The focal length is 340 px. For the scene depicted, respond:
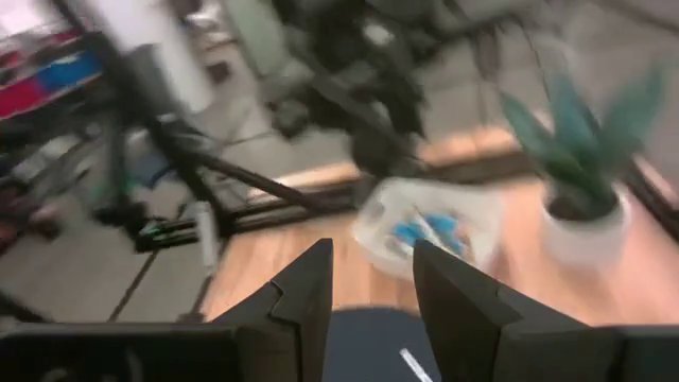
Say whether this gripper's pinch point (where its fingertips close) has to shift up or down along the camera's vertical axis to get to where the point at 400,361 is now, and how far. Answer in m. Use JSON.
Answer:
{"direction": "down", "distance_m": 0.194}

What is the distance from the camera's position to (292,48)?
317 mm

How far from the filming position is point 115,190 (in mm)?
732

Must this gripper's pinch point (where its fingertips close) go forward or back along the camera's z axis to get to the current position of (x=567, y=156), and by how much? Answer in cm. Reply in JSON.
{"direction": "forward", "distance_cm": 25.4}

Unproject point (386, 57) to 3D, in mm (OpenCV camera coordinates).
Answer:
(43, -125, 319)

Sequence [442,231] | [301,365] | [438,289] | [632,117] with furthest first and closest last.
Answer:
[442,231] → [632,117] → [438,289] → [301,365]

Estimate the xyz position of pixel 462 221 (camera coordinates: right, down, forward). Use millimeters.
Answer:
(200, 47, 564)

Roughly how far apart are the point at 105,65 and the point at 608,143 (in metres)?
0.687

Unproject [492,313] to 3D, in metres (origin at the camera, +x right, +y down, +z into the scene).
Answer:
(0.028, 0.022, 0.062)

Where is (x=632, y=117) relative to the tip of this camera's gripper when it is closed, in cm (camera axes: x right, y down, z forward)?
(27.0, -9.1, 21.7)

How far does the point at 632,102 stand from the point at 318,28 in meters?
0.317

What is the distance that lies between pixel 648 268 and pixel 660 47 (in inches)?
102.41

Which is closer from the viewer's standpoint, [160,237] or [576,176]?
[576,176]

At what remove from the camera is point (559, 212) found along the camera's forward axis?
43.7 cm

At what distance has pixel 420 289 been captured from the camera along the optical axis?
0.095 meters

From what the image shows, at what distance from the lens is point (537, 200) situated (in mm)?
552

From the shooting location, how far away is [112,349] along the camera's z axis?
3.5 cm

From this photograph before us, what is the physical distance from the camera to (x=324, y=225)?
2.270 ft

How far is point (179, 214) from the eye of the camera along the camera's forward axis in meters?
0.860

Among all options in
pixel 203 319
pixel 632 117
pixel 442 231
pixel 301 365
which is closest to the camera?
pixel 301 365

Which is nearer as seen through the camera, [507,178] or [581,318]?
[581,318]

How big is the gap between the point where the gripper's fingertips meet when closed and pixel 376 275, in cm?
45.5

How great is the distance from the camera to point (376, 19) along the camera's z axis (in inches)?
12.37

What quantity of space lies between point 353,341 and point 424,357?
0.099m

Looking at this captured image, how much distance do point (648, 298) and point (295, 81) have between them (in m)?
0.458

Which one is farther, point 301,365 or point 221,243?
point 221,243

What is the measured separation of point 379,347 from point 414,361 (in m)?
0.049
